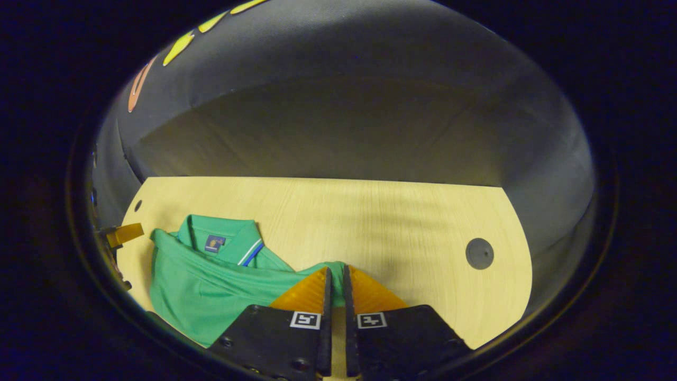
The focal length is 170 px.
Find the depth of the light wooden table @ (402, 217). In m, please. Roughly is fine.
0.21
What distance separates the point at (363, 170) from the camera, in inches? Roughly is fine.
10
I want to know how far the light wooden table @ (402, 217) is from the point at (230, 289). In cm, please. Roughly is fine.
24
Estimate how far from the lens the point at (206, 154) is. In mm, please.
229
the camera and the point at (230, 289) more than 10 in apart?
No.
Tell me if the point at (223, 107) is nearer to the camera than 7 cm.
No.
